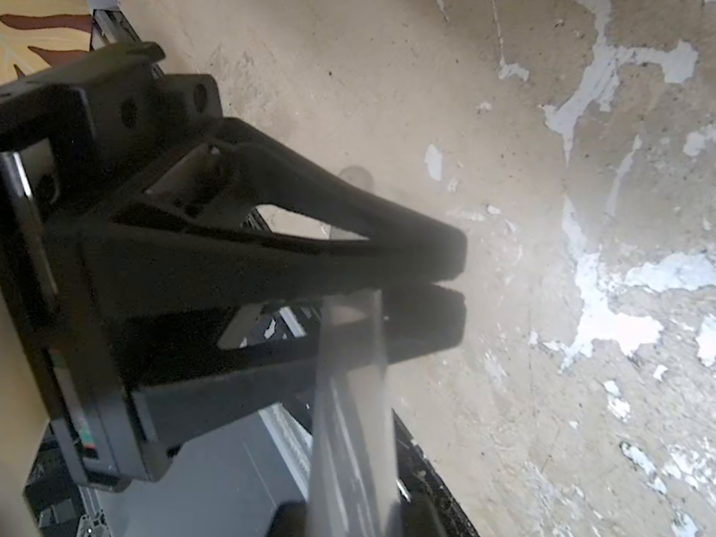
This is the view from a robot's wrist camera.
**Please compute the straight-line distance between the surface at (x=697, y=153) and the surface at (x=570, y=436).
(1) 12.1 centimetres
(2) 3.3 centimetres
(3) 6.3 centimetres
(4) 23.3 centimetres**
1

**What's nearer the camera in this picture, the surface at (x=697, y=153) or the surface at (x=495, y=428)?
(1) the surface at (x=495, y=428)
(2) the surface at (x=697, y=153)**
2

**which one is more distant the surface at (x=426, y=265) or the surface at (x=487, y=13)
(1) the surface at (x=426, y=265)
(2) the surface at (x=487, y=13)**
2

**10 centimetres — is the surface at (x=595, y=247) closer than that to the camera?
(1) Yes
(2) No**
2

**Report the point-to-point distance between the surface at (x=426, y=265) and the surface at (x=595, y=247).
(1) 3.5 centimetres
(2) 12.9 centimetres
(3) 24.6 centimetres
(4) 6.7 centimetres**
2

**Please give distance of the surface at (x=487, y=13) from the surface at (x=495, y=428).
(1) 38.9 centimetres
(2) 18.2 centimetres**
2

